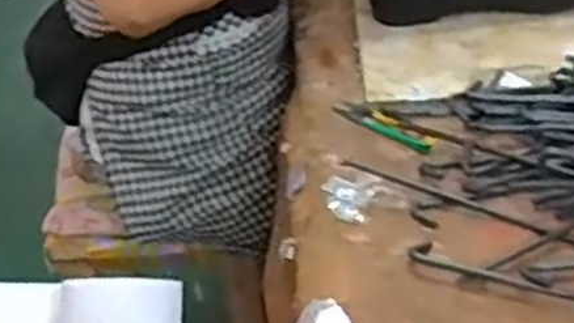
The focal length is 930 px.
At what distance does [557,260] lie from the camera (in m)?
0.683

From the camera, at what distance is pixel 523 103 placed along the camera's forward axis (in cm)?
79.4

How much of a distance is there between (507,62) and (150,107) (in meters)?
0.348

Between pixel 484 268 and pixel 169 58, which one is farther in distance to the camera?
pixel 169 58

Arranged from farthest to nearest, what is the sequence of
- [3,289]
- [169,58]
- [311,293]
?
1. [169,58]
2. [311,293]
3. [3,289]

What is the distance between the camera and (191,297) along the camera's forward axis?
1092 millimetres

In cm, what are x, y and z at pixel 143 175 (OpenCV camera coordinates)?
(-14.8, 1.5, 95.0)

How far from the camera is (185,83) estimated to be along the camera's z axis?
91.6 centimetres

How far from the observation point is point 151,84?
0.917 meters

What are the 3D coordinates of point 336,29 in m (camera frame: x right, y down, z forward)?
(0.050, -0.136, 0.951)

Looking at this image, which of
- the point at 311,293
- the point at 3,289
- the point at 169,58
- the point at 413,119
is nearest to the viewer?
the point at 3,289

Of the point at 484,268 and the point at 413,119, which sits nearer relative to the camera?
the point at 484,268

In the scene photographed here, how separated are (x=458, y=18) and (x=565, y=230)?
31.1 cm

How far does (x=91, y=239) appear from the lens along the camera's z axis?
1.030 m

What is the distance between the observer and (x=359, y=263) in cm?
69.0

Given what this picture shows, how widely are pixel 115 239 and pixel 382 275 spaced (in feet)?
1.390

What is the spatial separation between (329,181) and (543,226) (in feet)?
0.547

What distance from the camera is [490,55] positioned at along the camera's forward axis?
88.7 cm

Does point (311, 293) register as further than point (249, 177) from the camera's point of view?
No

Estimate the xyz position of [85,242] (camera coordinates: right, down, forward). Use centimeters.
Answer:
(-22.6, 9.2, 103.1)

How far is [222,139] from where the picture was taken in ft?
3.068

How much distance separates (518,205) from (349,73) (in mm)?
228

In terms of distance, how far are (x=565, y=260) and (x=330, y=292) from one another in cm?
17.0
